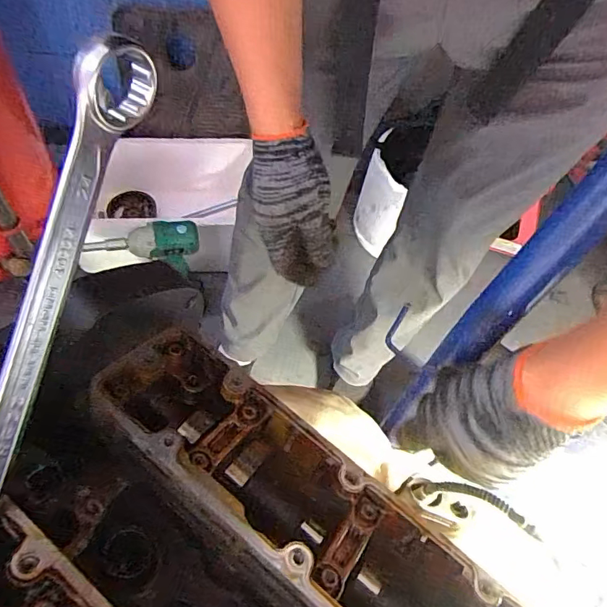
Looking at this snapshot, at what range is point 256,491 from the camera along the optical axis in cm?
28.5

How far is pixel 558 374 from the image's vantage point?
0.899ft

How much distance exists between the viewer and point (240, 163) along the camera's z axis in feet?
4.147

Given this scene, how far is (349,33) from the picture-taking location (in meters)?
0.448

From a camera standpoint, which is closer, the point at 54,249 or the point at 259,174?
the point at 54,249

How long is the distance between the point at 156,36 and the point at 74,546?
108.8 cm

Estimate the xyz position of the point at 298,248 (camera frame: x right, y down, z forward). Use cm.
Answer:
(-0.5, -5.2, 46.6)

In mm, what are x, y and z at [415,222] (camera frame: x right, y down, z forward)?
(145, -105, 651)

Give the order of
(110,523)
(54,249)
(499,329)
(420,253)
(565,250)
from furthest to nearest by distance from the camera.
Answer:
(420,253)
(499,329)
(565,250)
(110,523)
(54,249)

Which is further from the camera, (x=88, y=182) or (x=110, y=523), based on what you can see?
(x=110, y=523)

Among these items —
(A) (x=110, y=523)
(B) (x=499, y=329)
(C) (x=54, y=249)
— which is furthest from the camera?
(B) (x=499, y=329)

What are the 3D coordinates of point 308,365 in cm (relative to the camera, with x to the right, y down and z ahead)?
(0.8, 13.4, 104.5)

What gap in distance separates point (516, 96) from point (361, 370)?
0.565m

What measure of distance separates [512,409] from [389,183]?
2.780 feet

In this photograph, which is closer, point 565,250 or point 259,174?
point 565,250

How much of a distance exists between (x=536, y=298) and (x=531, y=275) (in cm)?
1.5

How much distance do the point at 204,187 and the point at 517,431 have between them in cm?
113.8

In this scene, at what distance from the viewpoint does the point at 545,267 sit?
1.039 feet

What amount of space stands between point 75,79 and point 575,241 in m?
0.954

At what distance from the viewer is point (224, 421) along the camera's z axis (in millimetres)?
294

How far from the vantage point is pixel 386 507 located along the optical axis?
291mm

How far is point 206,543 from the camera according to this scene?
0.274m

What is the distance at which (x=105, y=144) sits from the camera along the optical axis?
0.204 meters
